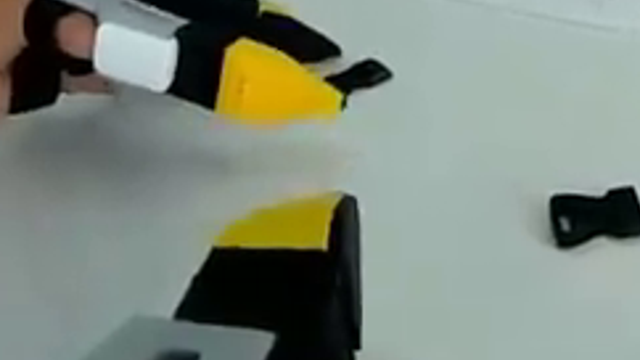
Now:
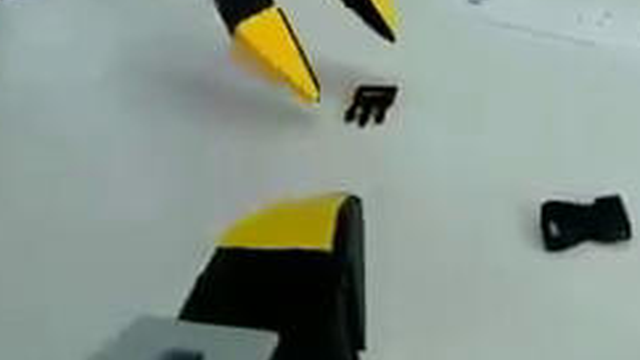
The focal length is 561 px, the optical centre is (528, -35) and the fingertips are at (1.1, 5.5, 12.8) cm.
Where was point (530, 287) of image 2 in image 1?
[535, 281]
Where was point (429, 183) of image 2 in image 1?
[430, 174]
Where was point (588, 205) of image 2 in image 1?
[600, 197]
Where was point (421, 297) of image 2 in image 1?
[423, 296]
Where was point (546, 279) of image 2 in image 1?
[552, 273]
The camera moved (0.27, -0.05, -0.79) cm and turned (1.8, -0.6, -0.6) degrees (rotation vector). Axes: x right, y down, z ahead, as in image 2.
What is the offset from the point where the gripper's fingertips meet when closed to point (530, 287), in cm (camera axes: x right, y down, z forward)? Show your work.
Match in image 1: (535, 281)
Lens distortion: too large to triangulate
Estimated depth ≈ 15.2 cm
Right of the camera ≈ 0.1 cm
Down from the camera ≈ 9.9 cm
Offset = (right, down, depth) − fingertips = (0.1, 9.9, 15.2) − (1.1, 5.5, 12.8) = (-1.0, 4.4, 2.4) cm
Would closing now pinch that exact spot? no
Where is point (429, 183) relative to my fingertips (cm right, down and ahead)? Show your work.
Match in image 1: (430, 174)
Lens distortion: too large to triangulate
Estimated depth ≈ 20.2 cm
Right of the camera ≈ -3.8 cm
Down from the camera ≈ 8.4 cm
Offset = (right, down, depth) − fingertips = (-3.8, 8.4, 20.2) − (1.1, 5.5, 12.8) = (-4.9, 2.9, 7.4) cm
Would closing now pinch that exact spot? no
